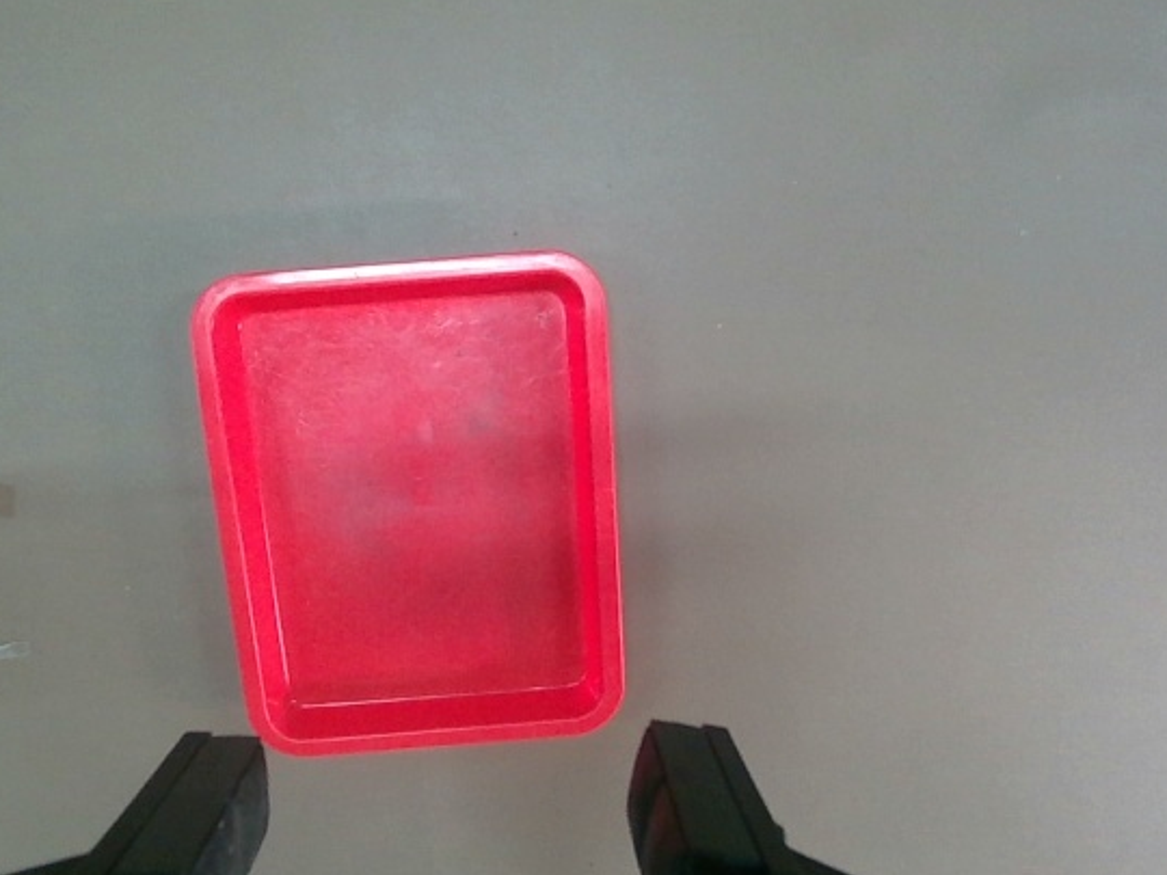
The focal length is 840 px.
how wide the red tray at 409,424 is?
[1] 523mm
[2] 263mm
[2] 263mm
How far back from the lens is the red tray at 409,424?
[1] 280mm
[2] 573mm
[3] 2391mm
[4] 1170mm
[2] 573mm
